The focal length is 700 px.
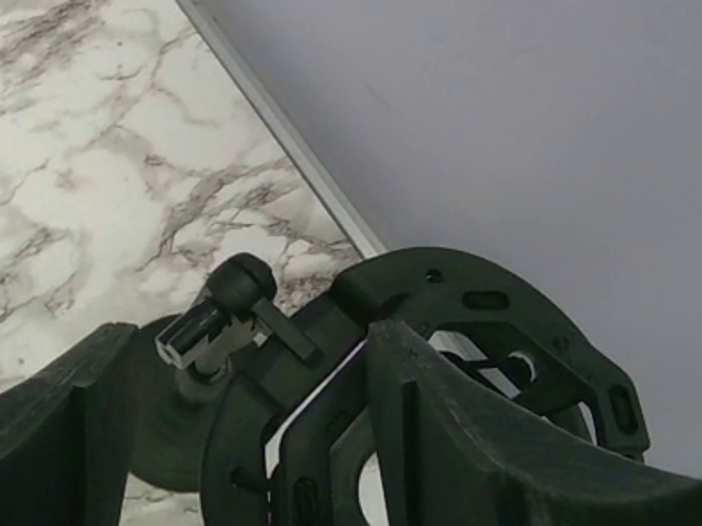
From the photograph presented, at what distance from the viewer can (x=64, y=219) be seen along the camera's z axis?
448 mm

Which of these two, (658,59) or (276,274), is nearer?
(658,59)

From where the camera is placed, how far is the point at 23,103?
0.463 meters

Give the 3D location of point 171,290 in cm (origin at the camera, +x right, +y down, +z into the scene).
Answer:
(-11.9, 1.8, 45.4)

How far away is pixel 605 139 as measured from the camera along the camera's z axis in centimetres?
32.8

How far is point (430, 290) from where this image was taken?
0.584 feet

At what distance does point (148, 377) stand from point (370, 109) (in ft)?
0.735

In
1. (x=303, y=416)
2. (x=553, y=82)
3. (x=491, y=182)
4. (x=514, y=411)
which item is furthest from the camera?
(x=491, y=182)

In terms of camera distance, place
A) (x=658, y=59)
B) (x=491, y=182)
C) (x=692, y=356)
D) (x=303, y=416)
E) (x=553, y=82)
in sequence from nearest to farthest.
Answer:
(x=303, y=416), (x=658, y=59), (x=553, y=82), (x=692, y=356), (x=491, y=182)

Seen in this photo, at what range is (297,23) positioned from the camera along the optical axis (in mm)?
476

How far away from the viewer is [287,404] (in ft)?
0.535

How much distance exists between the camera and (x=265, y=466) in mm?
155

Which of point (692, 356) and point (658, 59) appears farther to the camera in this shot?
point (692, 356)

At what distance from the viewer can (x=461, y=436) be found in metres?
0.086

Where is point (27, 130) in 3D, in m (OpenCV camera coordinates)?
(-0.222, -0.091, 0.458)

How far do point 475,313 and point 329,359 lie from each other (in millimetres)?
37

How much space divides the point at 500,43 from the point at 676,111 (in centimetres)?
9.0

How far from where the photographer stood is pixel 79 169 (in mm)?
460

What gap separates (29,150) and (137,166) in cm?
7.4

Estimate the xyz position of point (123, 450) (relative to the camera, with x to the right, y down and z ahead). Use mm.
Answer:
(-43, 36, 130)

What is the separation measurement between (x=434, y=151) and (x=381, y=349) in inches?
12.16

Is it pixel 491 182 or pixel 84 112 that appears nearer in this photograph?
pixel 491 182

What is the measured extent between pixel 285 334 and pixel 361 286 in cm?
2.3
